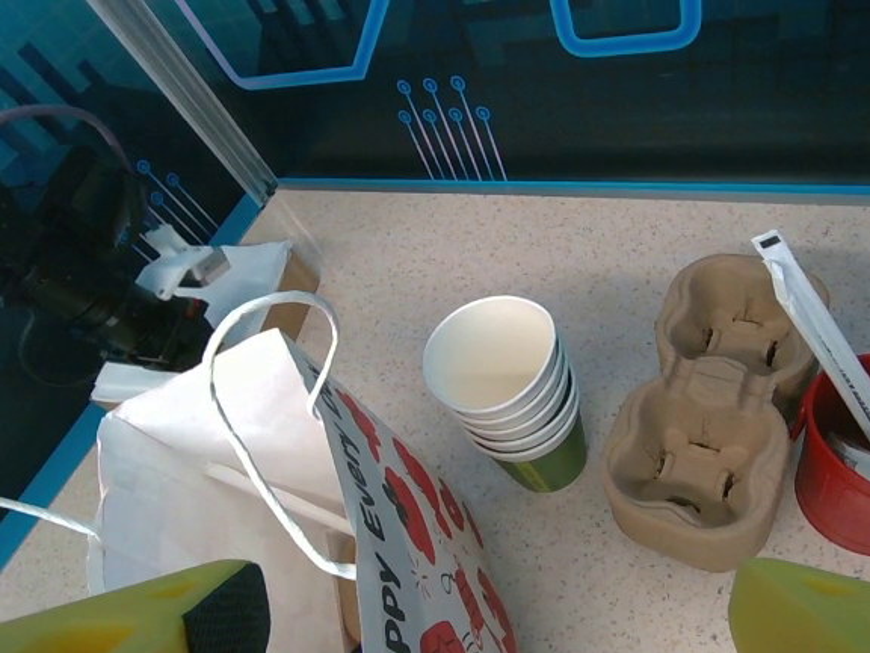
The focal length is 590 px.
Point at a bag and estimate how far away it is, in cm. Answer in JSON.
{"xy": [178, 507], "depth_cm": 33.7}
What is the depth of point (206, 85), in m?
0.813
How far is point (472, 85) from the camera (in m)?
0.650
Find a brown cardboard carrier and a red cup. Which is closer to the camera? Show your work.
Brown cardboard carrier: at (697, 449), depth ≈ 40.7 cm
Red cup: at (848, 510), depth ≈ 36.1 cm
Comparison: 36.1 < 40.7
Closer to the camera: red cup
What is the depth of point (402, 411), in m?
0.589
